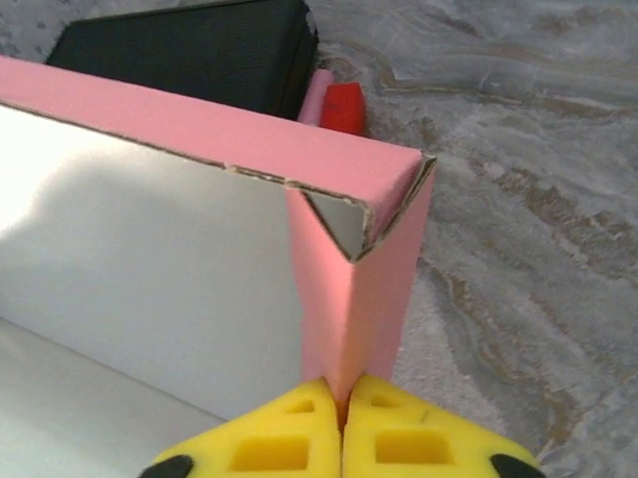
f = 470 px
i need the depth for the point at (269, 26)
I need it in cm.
About 42 centimetres

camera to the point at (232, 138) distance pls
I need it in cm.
About 10 centimetres

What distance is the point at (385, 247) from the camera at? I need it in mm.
About 79 millimetres

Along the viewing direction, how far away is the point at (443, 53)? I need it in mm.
About 432 millimetres

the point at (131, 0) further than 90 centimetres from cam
No

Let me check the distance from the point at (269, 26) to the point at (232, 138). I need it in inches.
About 14 inches

